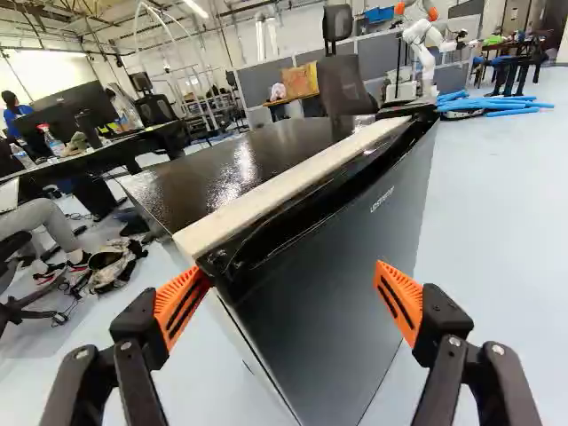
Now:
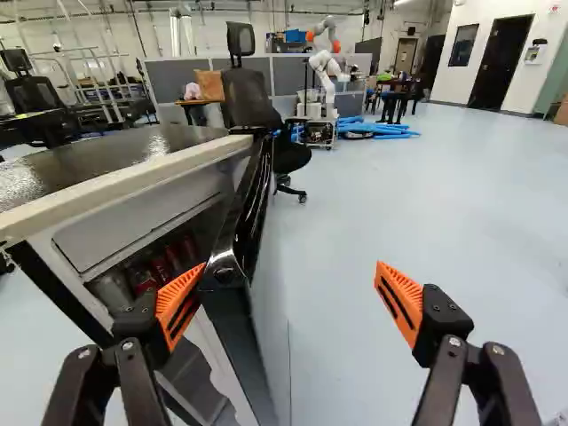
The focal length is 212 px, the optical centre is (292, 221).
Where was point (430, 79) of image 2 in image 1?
[557, 36]
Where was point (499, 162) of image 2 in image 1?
out of view
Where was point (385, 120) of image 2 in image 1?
[500, 92]
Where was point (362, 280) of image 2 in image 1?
[500, 300]
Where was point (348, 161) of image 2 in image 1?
[452, 146]
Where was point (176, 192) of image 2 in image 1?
hidden
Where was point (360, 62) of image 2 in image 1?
[466, 26]
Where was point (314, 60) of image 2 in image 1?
[409, 33]
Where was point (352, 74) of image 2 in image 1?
[459, 41]
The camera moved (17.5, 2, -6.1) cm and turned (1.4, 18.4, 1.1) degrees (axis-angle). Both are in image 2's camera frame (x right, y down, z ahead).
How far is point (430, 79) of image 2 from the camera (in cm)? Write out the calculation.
Match in image 1: (557, 36)
Lens distortion: too large to triangulate
Depth by eye ≈ 676.2 cm
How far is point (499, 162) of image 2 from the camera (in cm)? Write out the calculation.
Match in image 1: out of view, so can't triangulate
Depth by eye ≈ 246.6 cm
